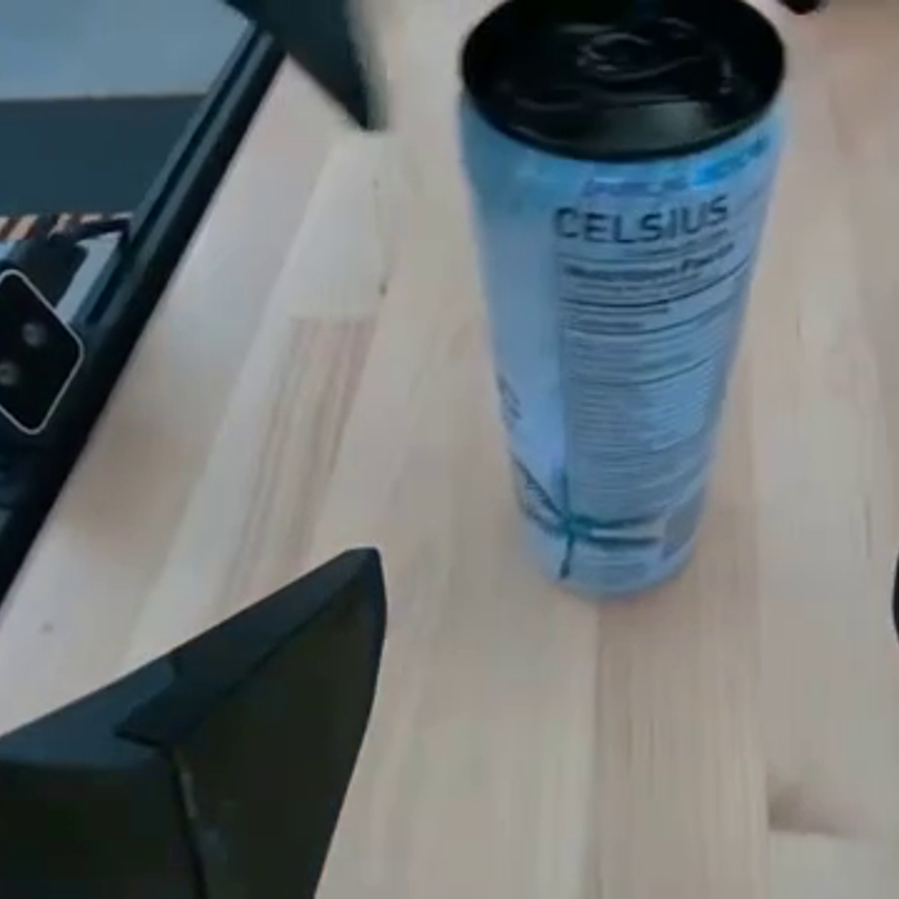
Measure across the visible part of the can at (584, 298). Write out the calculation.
True size ≈ 4.9 cm
Endpoints: (488, 298), (745, 298)
Apparent size = 745 - 488 = 257 px
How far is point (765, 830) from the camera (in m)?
0.207
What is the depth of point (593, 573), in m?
0.233
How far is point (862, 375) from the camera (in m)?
0.291
